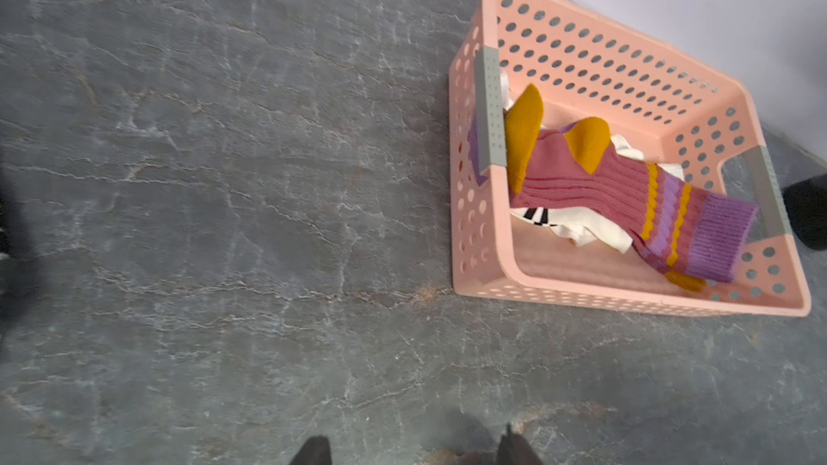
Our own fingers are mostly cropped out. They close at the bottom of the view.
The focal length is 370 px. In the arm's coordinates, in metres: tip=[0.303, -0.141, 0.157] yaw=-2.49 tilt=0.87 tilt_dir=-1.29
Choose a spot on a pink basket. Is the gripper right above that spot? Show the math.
Pink basket: pixel (604, 72)
Where the gripper would land: (315, 414)
Error right in the picture ≈ 0.232 m
Error up in the picture ≈ 0.267 m
Picture right, in the arm's axes = (cos(yaw), sin(yaw)) = (cos(-2.49), sin(-2.49)) = (-0.795, -0.606)
Picture up, in the arm's axes = (-sin(yaw), cos(yaw)) = (0.606, -0.795)
Move = error right × picture right + error up × picture up = 0.232 × (-0.795, -0.606) + 0.267 × (0.606, -0.795) = (-0.023, -0.353) m
Target = tip + move = (0.303, -0.141) + (-0.023, -0.353) = (0.280, -0.494) m
Distance to move = √((-0.023)² + (-0.353)²) = 0.354 m
Lined up (within 0.02 m)? 0.354 ≥ 0.02, so no
